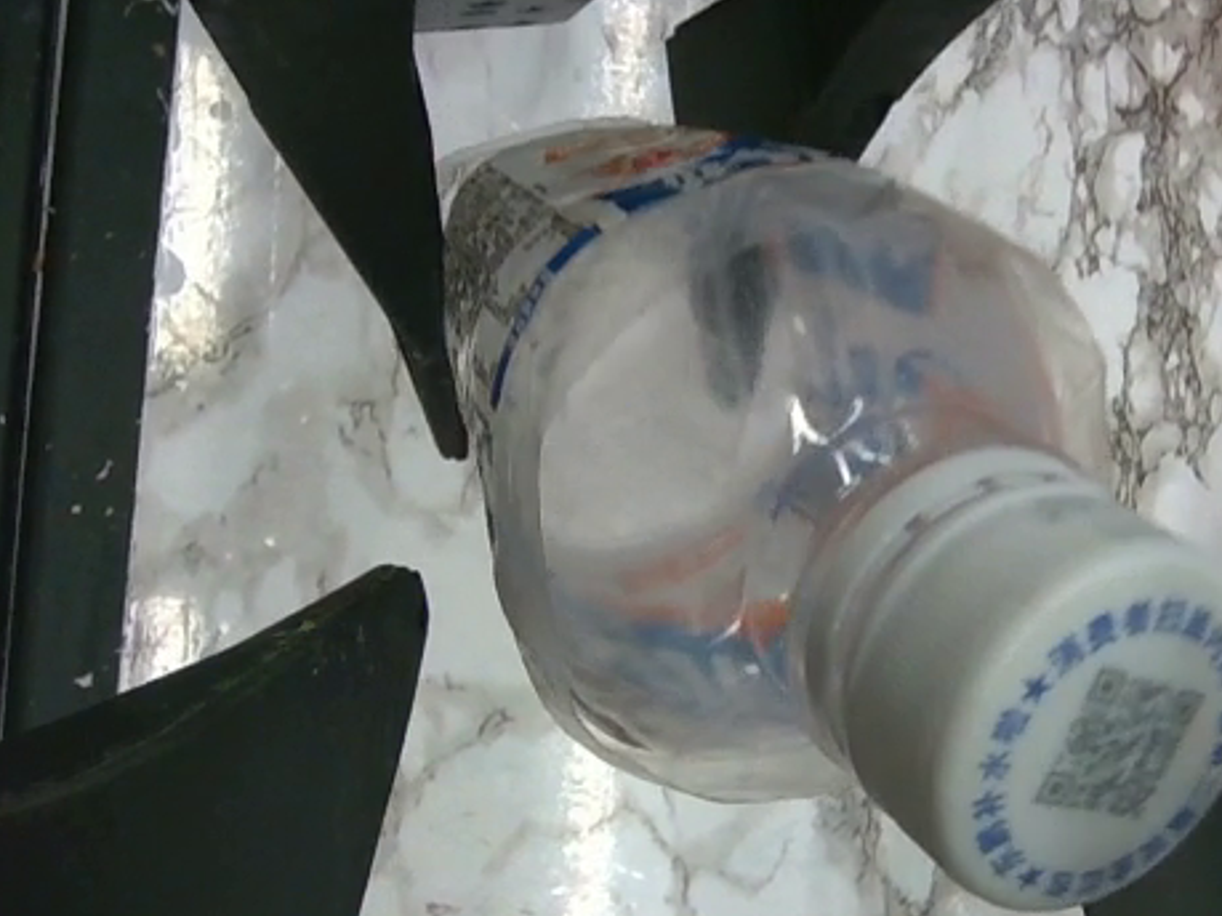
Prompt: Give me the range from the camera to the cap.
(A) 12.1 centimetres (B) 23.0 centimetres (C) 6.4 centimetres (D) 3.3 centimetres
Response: C

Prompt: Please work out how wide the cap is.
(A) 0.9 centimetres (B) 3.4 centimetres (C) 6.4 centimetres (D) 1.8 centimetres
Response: B

